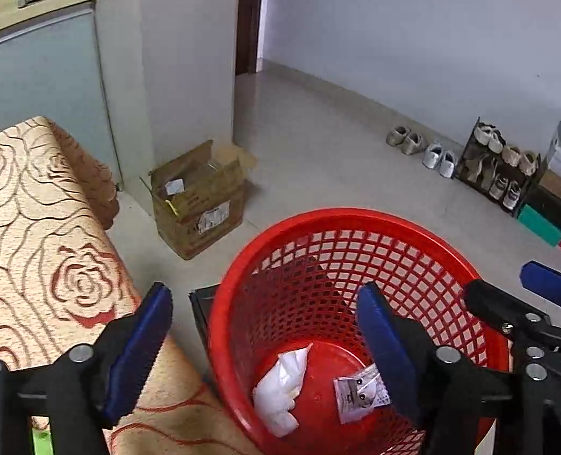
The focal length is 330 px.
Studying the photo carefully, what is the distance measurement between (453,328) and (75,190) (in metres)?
0.34

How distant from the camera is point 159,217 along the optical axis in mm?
980

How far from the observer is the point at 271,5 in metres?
1.86

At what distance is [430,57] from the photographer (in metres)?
1.46

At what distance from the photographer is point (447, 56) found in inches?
54.84

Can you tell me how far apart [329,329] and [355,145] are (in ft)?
4.59

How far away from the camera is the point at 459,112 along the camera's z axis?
1522 mm

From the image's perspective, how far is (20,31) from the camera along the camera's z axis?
55.1 centimetres

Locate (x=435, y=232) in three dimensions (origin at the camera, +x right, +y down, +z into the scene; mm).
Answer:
(625, 25, 1236)

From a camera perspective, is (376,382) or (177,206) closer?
(376,382)

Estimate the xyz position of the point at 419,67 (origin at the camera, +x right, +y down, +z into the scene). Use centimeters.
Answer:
(77.1, -85.0, 153.5)

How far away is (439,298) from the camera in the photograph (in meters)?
0.25

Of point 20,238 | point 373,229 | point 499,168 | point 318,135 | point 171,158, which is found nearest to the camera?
point 20,238

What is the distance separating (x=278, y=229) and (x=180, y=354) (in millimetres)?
112

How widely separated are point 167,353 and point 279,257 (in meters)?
0.12

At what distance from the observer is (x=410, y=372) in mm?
75

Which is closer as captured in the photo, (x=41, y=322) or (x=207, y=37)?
(x=41, y=322)

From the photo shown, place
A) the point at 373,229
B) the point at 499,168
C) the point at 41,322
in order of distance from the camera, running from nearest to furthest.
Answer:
1. the point at 41,322
2. the point at 373,229
3. the point at 499,168

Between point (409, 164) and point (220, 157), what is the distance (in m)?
0.98

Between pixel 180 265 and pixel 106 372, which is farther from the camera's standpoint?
pixel 180 265

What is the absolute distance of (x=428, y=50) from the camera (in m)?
1.45

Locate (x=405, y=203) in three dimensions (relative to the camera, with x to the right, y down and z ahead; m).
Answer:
(0.532, -0.096, 1.339)

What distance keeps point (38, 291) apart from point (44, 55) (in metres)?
0.86
